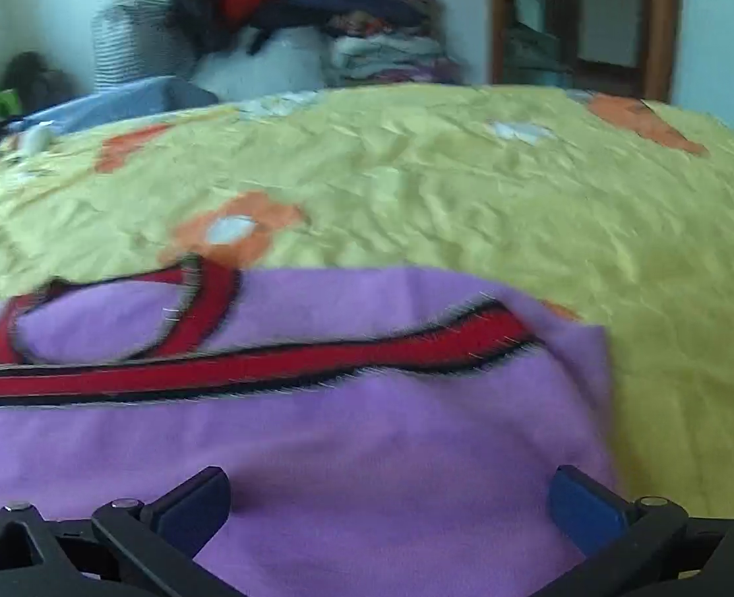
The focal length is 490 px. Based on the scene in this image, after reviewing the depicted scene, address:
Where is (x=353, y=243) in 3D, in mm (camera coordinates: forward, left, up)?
(283, 8, 32)

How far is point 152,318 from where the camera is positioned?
0.761 ft

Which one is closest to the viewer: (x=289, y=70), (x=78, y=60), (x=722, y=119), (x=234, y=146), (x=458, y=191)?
(x=458, y=191)

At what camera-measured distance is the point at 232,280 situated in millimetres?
256

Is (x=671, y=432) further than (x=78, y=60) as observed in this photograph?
No

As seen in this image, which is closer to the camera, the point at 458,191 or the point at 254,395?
the point at 254,395

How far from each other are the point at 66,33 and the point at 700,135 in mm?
3010

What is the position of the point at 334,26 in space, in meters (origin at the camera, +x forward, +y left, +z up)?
(1.713, 0.139, 1.062)

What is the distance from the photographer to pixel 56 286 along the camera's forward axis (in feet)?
0.896

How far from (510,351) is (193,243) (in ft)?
0.715

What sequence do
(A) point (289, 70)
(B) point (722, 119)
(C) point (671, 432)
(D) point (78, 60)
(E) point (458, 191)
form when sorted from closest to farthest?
(C) point (671, 432) → (E) point (458, 191) → (B) point (722, 119) → (A) point (289, 70) → (D) point (78, 60)

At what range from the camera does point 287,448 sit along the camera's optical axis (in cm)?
16.3

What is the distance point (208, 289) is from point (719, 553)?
0.239 m

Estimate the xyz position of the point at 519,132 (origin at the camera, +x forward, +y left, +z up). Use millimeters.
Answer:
(415, -134, 152)

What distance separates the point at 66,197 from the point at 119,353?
0.311m

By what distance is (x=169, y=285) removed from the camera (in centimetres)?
25.0

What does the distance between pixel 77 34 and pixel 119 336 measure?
288.8cm

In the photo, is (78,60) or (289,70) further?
(78,60)

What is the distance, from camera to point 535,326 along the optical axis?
7.73 inches

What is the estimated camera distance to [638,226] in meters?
0.275

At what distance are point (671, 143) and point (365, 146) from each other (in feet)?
0.956

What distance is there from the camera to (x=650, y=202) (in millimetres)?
300

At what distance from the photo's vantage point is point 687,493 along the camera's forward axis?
5.31 inches
